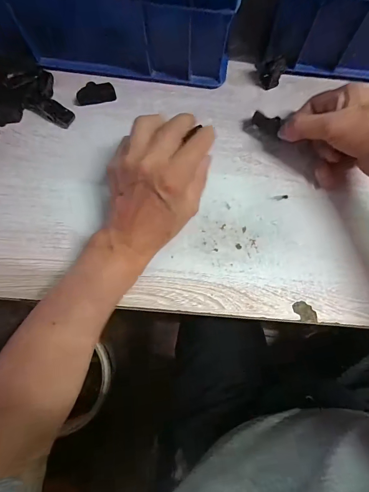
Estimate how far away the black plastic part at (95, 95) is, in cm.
39.5
